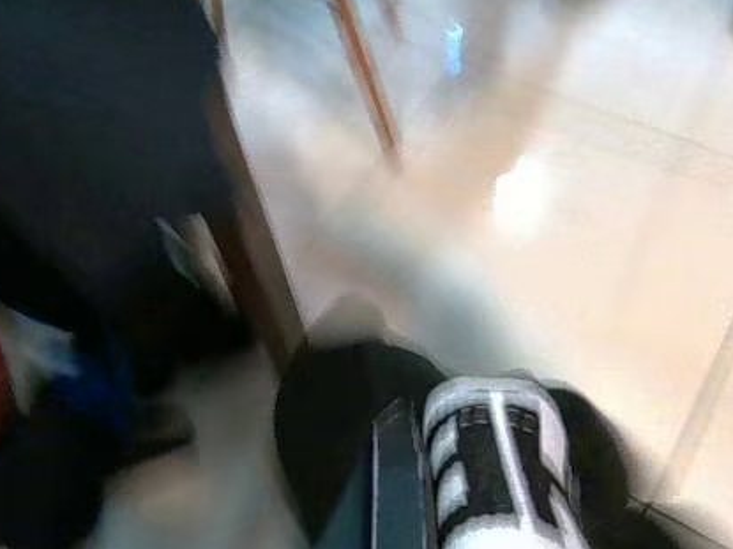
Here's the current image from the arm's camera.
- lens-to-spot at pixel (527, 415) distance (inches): 3.5
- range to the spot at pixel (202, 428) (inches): 35.7
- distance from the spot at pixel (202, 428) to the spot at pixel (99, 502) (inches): 5.8
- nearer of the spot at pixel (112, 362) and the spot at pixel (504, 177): spot at pixel (112, 362)
